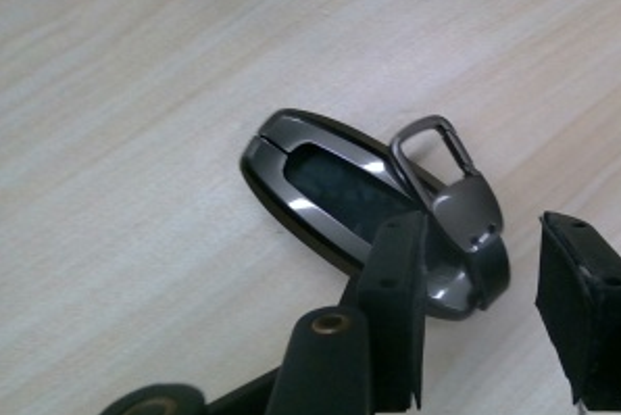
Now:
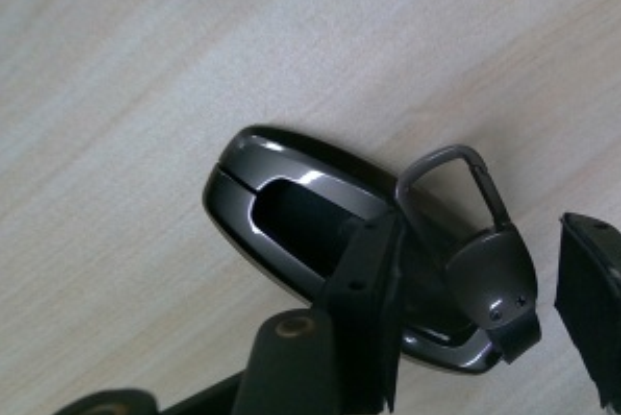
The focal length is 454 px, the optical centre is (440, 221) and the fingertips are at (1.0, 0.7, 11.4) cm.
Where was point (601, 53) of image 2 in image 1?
[534, 77]
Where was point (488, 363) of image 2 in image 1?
[469, 304]
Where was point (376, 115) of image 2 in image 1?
[376, 113]
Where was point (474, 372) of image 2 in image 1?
[456, 314]
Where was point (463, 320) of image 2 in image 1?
[446, 250]
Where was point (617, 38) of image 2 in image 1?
[545, 68]
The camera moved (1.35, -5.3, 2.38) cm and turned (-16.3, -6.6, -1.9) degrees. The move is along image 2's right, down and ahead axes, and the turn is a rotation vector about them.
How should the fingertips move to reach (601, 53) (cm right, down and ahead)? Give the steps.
In image 1: (534, 77)
Lens distortion: small
Without the rotation = (534, 77) rotated by (16.3, 6.6, 1.9) degrees = (617, -88)
Disparity in y = -88 − 53 = -141 px
Pixels from centre = -88 − 221 = -309 px
Depth = (focal length × move down − pixels from centre × move ahead) / disparity = (454 × (-5.3) − (-309) × 2.38) / (-141) = (-2406.2 − (-735.42)) / (-141) = -1670.78 / (-141) = 11.8 cm
Right of the camera = (x − centre x) × depth / focal length = (601 − 440) × 11.8 / 454 = 4.2 cm
Down from the camera = (y − centre y) × depth / focal length = (53 − 221) × 11.8 / 454 = -4.4 cm
Offset = (right, down, depth) − fingertips = (4.2, -4.4, 11.8) − (1.0, 0.7, 11.4) = (3.2, -5.1, 0.4) cm
Between the fingers? no
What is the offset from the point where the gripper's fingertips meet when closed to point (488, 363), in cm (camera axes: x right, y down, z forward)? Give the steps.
In image 1: (469, 304)
Lens distortion: small
Without the rotation = (469, 304) rotated by (16.3, 6.6, 1.9) degrees = (521, 176)
Disparity in y = 176 − 363 = -187 px
Pixels from centre = 176 − 221 = -45 px
Depth = (focal length × move down − pixels from centre × move ahead) / disparity = (454 × (-5.3) − (-45) × 2.38) / (-187) = (-2406.2 − (-107.1)) / (-187) = -2299.1 / (-187) = 12.3 cm
Right of the camera = (x − centre x) × depth / focal length = (488 − 440) × 12.3 / 454 = 1.3 cm
Down from the camera = (y − centre y) × depth / focal length = (363 − 221) × 12.3 / 454 = 3.8 cm
Offset = (right, down, depth) − fingertips = (1.3, 3.8, 12.3) − (1.0, 0.7, 11.4) = (0.3, 3.1, 0.9) cm
Between the fingers? no
